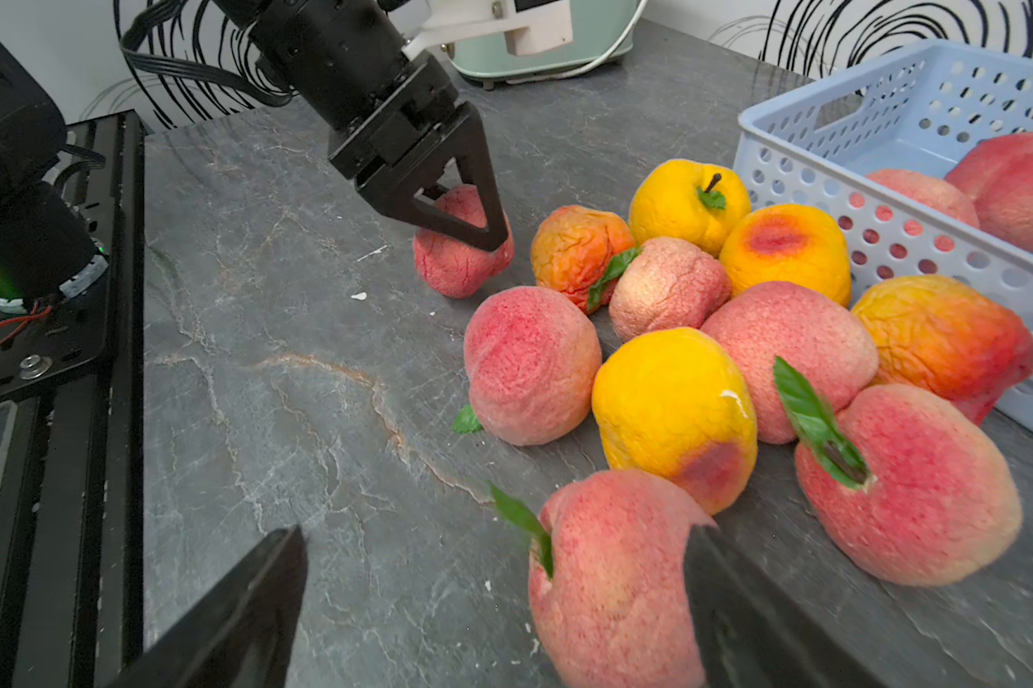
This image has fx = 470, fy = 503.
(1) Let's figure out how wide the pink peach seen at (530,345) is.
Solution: 6.4cm
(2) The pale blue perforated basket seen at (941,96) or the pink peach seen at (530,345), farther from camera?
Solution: the pale blue perforated basket
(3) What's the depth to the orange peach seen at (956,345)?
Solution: 20.3cm
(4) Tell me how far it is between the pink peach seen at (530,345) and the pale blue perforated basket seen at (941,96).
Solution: 45.5cm
